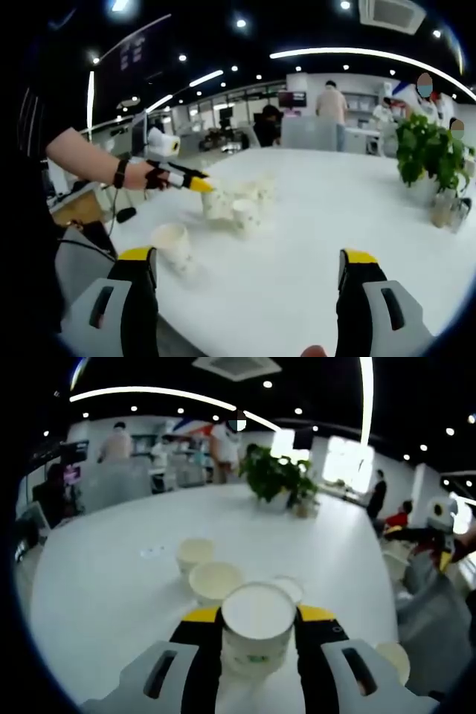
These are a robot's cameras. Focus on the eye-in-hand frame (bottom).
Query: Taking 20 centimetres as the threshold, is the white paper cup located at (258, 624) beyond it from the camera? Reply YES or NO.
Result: NO
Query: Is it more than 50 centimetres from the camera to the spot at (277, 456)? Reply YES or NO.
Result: YES
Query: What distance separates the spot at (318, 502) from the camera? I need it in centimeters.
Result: Roughly 75.7 centimetres
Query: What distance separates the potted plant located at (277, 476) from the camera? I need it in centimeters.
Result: Roughly 62.5 centimetres
